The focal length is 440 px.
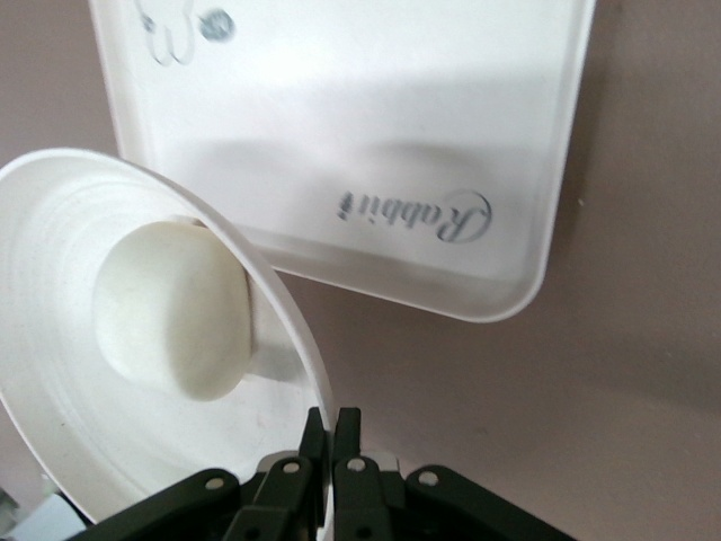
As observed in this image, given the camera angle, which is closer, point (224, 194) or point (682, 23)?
point (682, 23)

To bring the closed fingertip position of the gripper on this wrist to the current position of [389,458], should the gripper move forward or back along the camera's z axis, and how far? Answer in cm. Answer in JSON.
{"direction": "back", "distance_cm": 2.9}

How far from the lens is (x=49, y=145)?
1.324 feet

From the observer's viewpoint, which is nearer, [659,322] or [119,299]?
[119,299]

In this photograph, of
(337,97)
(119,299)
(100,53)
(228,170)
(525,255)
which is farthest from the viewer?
(100,53)

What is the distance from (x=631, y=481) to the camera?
0.707 feet

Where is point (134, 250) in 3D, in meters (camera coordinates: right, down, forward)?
(-0.082, -0.008, 0.156)

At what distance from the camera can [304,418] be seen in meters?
0.176

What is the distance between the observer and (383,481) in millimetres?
113

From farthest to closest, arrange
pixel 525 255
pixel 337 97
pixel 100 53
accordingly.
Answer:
pixel 100 53 → pixel 337 97 → pixel 525 255

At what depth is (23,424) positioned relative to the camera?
20.8 centimetres

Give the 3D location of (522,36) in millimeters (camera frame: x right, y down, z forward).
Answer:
(64, -96, 175)

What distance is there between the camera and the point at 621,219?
18.1 centimetres

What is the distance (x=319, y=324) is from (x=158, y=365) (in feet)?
0.488

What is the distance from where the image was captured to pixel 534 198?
19.3 centimetres

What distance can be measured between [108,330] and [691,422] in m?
0.244

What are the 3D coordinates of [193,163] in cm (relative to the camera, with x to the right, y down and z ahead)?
(-11.9, -7.6, 30.4)

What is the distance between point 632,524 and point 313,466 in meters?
0.199

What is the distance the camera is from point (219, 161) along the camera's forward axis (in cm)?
29.0

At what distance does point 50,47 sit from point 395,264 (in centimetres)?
34.4

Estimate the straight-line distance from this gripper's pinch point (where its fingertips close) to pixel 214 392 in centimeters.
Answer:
4.9

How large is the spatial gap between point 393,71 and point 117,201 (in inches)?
5.36

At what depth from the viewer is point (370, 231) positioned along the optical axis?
244 millimetres

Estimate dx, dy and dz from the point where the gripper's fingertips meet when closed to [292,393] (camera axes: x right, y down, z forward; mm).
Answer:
(-18, -10, 13)

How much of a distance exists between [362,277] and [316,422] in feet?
0.403

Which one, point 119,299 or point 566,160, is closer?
point 119,299

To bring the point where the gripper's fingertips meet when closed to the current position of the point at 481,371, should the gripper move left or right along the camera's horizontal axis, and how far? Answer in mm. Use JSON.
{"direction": "right", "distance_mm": 76}
